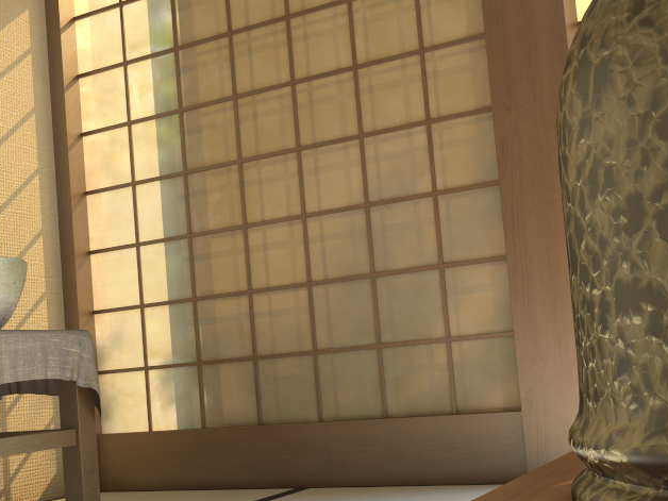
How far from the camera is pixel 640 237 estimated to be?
0.19 m

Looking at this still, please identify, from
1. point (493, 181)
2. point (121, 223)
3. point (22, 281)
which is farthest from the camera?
point (121, 223)

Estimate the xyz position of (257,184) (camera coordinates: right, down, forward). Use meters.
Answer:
(-0.29, -0.25, 3.57)

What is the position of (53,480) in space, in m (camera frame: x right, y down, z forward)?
(-1.10, 0.90, 3.64)

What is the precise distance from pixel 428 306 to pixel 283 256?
0.60 metres

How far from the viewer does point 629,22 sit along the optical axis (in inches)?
7.7

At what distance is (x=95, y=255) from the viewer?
154 inches

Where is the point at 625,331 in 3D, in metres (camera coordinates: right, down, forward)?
(0.06, 0.02, 0.20)

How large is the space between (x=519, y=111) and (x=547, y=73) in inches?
5.5

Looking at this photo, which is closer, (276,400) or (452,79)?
(452,79)

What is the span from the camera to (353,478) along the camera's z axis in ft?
10.6

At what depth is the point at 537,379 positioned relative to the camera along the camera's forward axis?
2942mm

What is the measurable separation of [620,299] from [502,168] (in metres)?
2.90

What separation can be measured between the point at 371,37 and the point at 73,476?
1.81 m

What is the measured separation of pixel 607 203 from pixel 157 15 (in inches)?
151

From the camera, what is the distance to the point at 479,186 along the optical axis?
125 inches

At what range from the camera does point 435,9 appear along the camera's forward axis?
3.30m

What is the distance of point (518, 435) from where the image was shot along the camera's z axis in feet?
9.84

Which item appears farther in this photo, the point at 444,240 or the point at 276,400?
the point at 276,400

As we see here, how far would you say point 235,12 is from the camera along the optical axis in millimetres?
3673

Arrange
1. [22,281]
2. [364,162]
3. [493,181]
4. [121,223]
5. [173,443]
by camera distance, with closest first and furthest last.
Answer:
[22,281] < [493,181] < [364,162] < [173,443] < [121,223]

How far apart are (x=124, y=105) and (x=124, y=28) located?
0.32 meters
